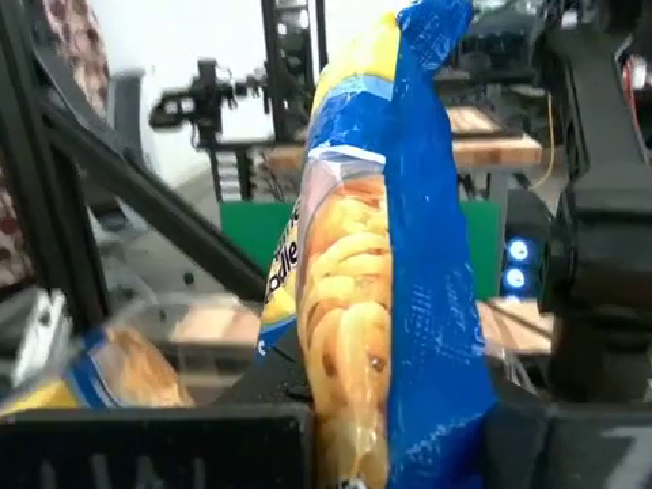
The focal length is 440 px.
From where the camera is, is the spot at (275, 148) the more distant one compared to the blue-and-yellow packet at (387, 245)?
Yes
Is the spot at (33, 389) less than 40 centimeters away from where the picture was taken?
Yes
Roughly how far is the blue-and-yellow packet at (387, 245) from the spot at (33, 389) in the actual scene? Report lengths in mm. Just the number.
184
